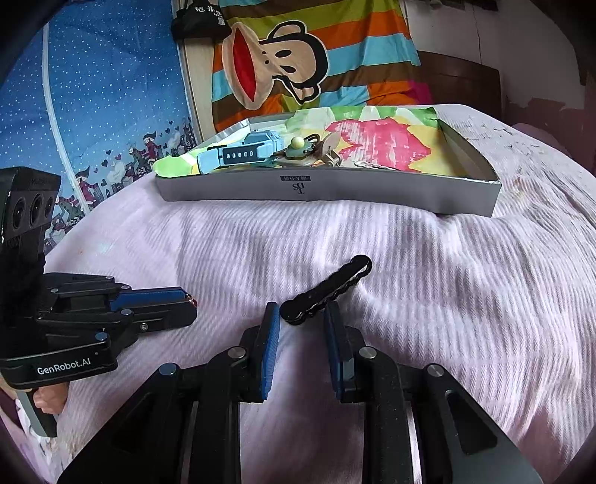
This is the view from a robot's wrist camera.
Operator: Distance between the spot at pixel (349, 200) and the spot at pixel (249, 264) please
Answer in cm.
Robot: Approx. 8.3 cm
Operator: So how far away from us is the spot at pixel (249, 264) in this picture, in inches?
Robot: Approx. 5.7 in
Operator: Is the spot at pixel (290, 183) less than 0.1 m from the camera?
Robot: No
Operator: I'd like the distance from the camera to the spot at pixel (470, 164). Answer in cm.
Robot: Approx. 17.9 cm
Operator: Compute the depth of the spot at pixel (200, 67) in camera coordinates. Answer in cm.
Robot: Approx. 95.2 cm
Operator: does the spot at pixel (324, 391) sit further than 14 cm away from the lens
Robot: No
